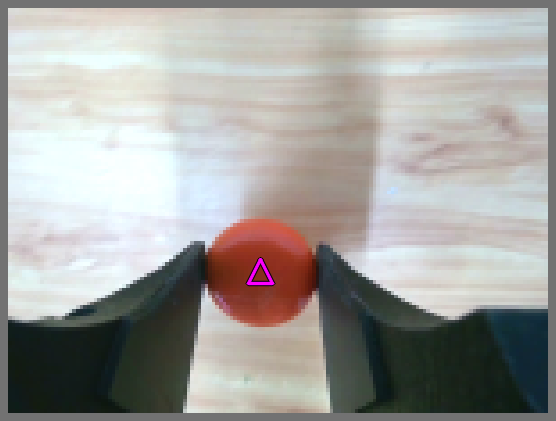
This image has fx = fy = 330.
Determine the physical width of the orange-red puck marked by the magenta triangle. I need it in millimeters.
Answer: 46 millimetres
